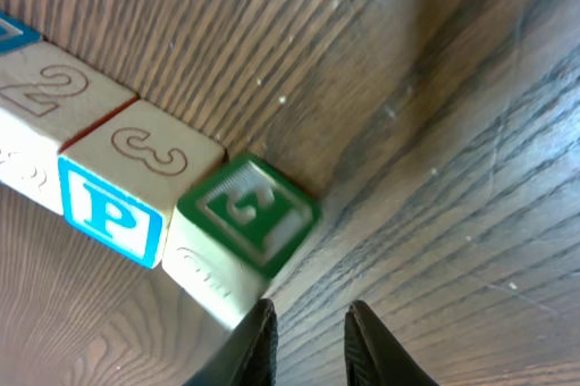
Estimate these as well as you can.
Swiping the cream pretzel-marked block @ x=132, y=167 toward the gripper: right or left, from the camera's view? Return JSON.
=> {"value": "right"}
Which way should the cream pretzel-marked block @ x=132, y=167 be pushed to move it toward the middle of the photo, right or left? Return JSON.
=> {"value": "right"}
